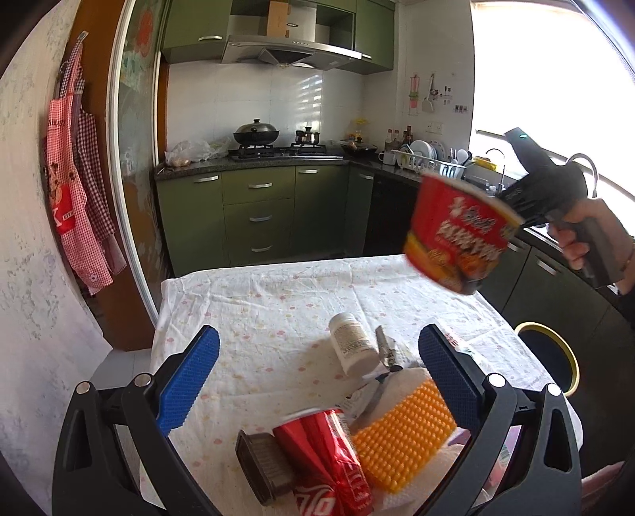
Q: Output the position of the white bottle relative to the camera: x, y, z in cm, axes x right, y up, z forward.
A: 4.6, -9.5, 27.6
Q: camera frame is x right, y up, z forward. where is the crushed red wrapper, in cm?
A: 1.1, -14.0, 13.3
Q: Taking the camera as the origin, where is the instant noodle cup? Express it as x, y, z in cm along x right, y up, z forward.
A: 13.1, 2.4, 19.1
